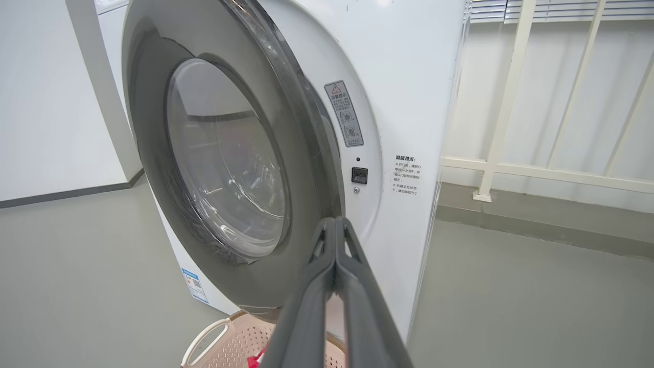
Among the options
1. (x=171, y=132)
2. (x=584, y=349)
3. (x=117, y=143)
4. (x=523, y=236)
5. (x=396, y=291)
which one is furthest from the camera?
(x=117, y=143)

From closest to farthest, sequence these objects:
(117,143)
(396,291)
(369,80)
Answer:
(369,80)
(396,291)
(117,143)

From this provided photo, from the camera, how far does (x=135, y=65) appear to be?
37.0cm

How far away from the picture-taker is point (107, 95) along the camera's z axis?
1.559 m

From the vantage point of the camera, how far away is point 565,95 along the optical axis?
97.9cm

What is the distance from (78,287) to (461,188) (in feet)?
5.509

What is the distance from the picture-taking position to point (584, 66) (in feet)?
2.848

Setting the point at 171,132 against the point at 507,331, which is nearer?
the point at 171,132

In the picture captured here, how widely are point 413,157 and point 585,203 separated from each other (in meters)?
1.375

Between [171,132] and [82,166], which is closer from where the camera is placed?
[171,132]

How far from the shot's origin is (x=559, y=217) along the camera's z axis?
1.017 meters

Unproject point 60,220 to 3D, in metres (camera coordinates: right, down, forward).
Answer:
(-1.470, 0.081, 1.324)

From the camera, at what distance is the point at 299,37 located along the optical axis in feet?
1.026

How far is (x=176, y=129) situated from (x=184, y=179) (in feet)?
0.326

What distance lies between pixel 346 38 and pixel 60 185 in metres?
2.428

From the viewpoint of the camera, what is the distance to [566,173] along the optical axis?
100.9 centimetres

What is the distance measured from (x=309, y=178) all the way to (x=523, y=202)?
1.309 metres

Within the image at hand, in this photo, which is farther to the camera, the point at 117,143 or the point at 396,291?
the point at 117,143

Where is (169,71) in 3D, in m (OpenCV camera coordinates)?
(-0.236, -0.201, 0.369)

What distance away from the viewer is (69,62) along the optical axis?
4.551 feet

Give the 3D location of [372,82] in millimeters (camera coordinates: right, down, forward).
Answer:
(52, -140, 282)

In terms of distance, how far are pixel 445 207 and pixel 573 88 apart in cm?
66.6

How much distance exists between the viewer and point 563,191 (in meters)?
1.140
